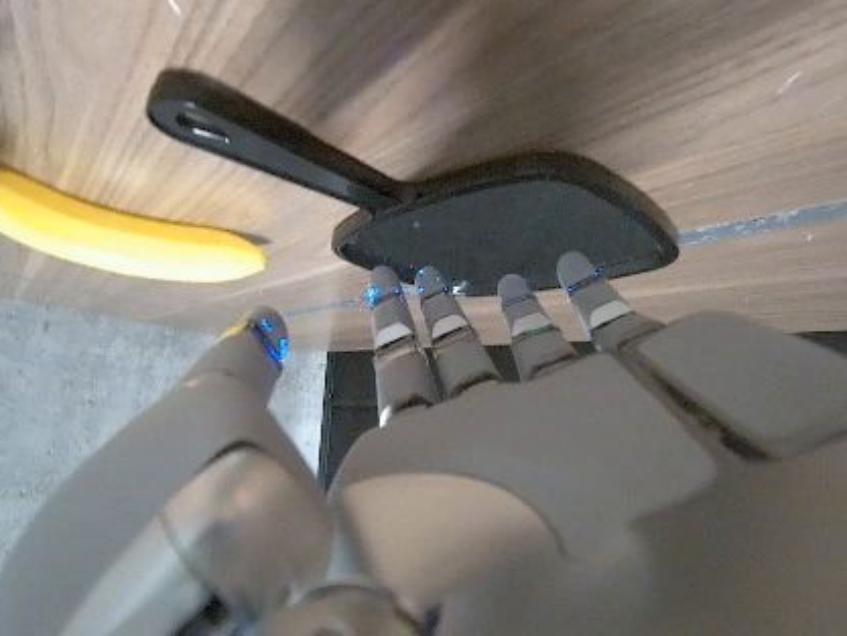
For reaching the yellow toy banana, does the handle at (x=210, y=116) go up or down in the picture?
Down
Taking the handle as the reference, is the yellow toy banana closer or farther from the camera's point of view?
Farther
